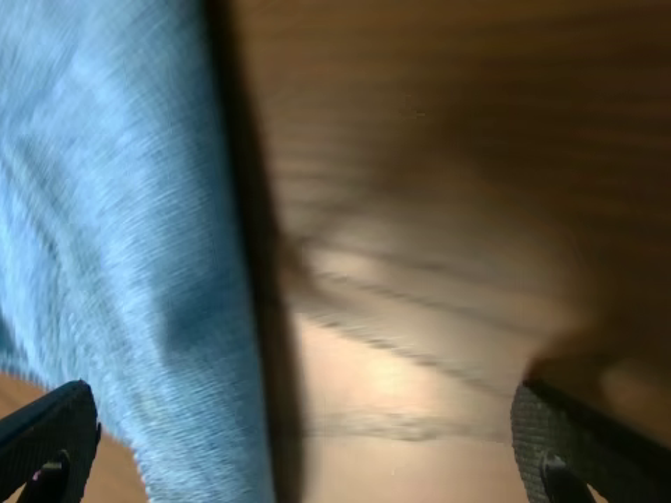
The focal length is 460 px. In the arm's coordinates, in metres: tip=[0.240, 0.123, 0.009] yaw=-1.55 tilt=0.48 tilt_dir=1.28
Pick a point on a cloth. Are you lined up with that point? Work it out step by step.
Cloth: pixel (48, 260)
Spot straight below the gripper: (339, 362)
Offset right in the picture ~ -0.108 m
Offset up in the picture ~ 0.012 m
Picture right, in the arm's axes = (cos(yaw), sin(yaw)) = (cos(-1.55), sin(-1.55)) = (0.021, -1.000)
Picture up, in the arm's axes = (-sin(yaw), cos(yaw)) = (1.000, 0.021)
Move = offset right * picture right + offset up * picture up = -0.108 * (0.021, -1.000) + 0.012 * (1.000, 0.021) = (0.010, 0.108) m
Target = tip + move = (0.240, 0.123) + (0.010, 0.108) = (0.250, 0.231) m
Length of the move = sqrt(0.010**2 + 0.108**2) = 0.108 m
Lined up (within 0.02 m)? 0.108 >= 0.02, so no
